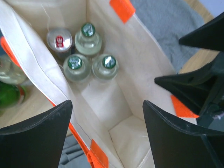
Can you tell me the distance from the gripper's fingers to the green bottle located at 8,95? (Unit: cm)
28.5
